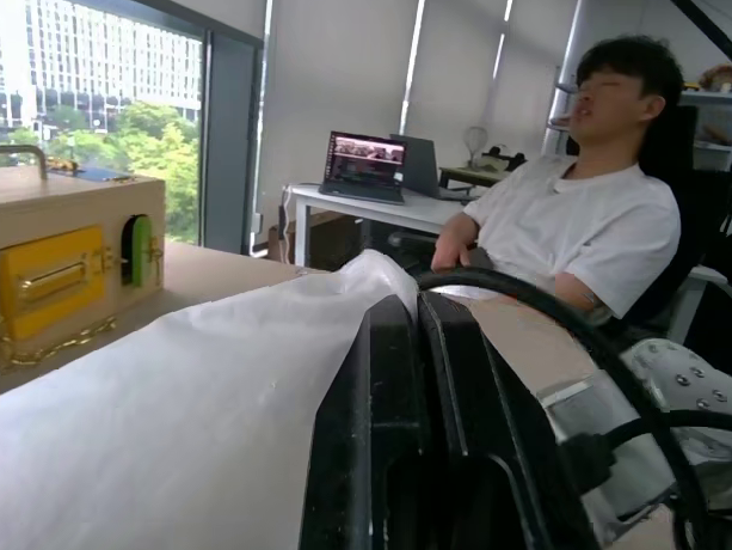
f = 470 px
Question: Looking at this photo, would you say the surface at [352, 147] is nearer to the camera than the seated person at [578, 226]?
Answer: No.

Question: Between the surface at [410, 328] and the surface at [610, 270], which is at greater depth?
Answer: The surface at [610, 270].

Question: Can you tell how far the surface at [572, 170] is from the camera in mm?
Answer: 963 millimeters.

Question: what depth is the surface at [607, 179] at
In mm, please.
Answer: 898 millimeters.

